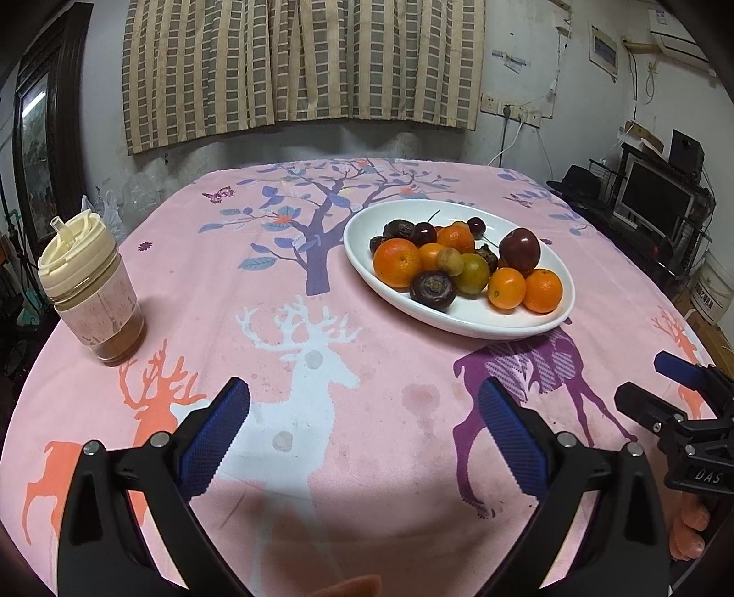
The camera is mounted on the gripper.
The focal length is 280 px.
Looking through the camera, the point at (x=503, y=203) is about 49 cm away.
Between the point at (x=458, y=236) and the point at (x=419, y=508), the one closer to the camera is the point at (x=419, y=508).
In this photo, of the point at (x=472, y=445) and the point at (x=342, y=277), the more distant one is the point at (x=342, y=277).
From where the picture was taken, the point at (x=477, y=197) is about 50 cm away.
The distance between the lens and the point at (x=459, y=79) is 75 cm.
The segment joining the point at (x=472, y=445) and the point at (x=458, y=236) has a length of 20 cm.
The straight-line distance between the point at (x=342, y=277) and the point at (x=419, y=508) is 21 cm.
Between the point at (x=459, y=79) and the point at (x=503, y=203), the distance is 68 cm.
